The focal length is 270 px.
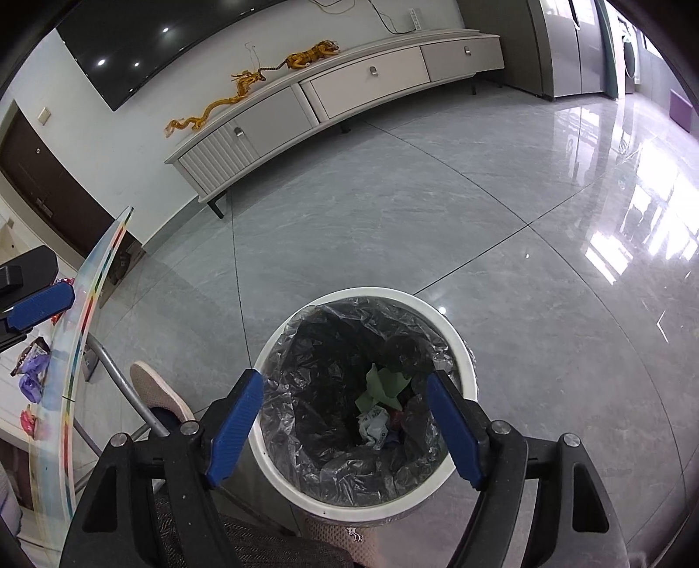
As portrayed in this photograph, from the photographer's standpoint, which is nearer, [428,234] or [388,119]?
[428,234]

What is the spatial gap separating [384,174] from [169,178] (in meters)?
1.153

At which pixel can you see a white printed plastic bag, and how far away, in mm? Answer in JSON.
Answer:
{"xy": [374, 426], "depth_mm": 349}

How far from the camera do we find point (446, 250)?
61.3 centimetres

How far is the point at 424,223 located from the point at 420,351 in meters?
0.515

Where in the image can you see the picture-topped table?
[74, 372]

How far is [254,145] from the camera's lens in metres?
0.950

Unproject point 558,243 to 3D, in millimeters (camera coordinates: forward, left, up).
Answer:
(503, -533, 152)

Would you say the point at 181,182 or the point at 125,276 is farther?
the point at 125,276

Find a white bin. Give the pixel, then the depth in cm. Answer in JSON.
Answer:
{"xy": [371, 292], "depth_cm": 29.8}

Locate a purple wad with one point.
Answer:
(33, 385)

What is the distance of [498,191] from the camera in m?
0.648

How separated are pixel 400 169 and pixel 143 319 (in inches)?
50.57

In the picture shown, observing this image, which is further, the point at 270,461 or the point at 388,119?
the point at 388,119

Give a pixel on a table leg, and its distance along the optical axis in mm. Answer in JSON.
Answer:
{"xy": [118, 372], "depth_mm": 261}

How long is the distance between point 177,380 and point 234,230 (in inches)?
25.24

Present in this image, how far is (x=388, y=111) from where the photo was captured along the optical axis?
1.136 m

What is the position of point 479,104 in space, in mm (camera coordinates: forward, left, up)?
(948, -677, 1012)

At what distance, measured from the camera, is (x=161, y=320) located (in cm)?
93.7

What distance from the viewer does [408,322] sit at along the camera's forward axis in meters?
0.266

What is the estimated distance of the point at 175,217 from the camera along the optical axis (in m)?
1.298

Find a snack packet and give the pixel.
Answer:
(33, 350)

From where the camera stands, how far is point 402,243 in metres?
0.670
